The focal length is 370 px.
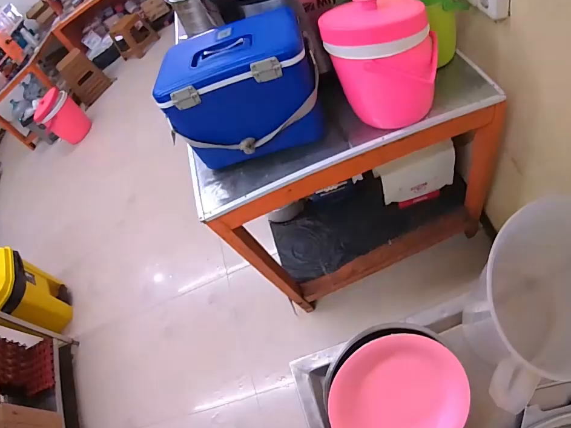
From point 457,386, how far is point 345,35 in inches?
25.44

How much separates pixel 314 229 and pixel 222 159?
2.526 feet

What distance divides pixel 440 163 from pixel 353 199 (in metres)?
0.421

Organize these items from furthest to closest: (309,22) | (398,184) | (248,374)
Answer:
(248,374)
(398,184)
(309,22)

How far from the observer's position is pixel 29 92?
167.04 inches

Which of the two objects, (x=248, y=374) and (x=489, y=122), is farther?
(x=248, y=374)

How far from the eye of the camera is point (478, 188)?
45.41 inches

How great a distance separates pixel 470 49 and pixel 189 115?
867 mm

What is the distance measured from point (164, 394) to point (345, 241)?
3.750 ft

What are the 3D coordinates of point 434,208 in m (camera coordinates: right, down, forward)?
(0.625, -0.034, 1.491)

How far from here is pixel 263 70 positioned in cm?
67.6

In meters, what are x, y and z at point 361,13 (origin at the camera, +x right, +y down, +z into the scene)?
(0.140, -0.410, 0.666)

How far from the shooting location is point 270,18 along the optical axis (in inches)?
29.80

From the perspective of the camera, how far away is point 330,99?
0.918 m

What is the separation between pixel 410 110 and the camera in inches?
29.70

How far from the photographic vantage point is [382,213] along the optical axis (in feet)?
5.009

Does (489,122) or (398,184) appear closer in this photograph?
(489,122)

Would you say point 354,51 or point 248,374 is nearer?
point 354,51

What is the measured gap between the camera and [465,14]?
0.918m

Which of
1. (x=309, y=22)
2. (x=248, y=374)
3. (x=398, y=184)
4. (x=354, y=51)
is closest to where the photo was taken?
(x=354, y=51)

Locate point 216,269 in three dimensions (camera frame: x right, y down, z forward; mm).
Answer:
(-356, 277, 1886)

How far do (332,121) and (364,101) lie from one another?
14.7cm

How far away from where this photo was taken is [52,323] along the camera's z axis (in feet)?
6.114
